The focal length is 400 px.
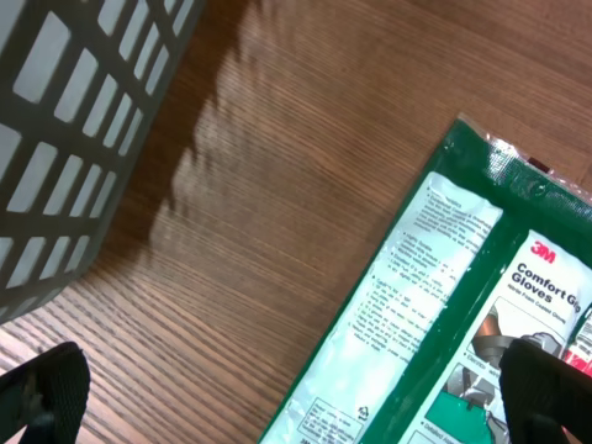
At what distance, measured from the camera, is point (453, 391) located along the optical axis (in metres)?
0.24

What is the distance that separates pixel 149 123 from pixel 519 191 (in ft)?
0.79

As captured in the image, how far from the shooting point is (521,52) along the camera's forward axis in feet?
0.88

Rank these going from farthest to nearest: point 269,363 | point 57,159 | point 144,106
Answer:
point 269,363 → point 144,106 → point 57,159

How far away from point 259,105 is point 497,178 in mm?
162

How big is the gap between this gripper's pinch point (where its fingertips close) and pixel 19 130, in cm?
11.9

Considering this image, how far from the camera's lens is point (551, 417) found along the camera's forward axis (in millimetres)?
75

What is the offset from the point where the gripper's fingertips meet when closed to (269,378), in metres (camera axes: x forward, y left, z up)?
(0.159, 0.016, -0.065)

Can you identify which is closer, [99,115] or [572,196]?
[99,115]

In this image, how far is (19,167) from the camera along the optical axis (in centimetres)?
14.2

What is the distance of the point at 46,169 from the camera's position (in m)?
0.16

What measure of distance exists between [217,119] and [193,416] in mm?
192

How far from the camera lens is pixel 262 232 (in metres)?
0.26

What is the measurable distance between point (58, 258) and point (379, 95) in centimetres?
21.4

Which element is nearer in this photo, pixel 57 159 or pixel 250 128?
pixel 57 159

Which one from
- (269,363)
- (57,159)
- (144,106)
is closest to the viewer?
(57,159)

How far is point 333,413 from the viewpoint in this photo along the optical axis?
0.24 meters

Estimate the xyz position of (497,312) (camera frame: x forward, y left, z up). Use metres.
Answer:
(0.240, -0.122, -0.055)

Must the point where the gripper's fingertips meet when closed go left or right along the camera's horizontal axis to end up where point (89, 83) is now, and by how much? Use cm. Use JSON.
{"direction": "left", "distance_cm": 8.4}

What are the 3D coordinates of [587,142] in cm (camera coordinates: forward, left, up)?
(26.5, -19.6, 5.3)

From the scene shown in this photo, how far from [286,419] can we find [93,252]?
0.16 meters

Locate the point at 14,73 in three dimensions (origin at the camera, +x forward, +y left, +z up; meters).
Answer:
(0.121, 0.086, 0.045)

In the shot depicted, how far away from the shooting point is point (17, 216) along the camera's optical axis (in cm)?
15.4

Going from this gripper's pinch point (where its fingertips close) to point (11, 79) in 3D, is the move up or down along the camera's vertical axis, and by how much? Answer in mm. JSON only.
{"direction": "up", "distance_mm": 77}

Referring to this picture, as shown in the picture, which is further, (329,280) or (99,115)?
(329,280)

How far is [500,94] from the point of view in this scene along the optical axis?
26.7cm

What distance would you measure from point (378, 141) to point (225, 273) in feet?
0.43
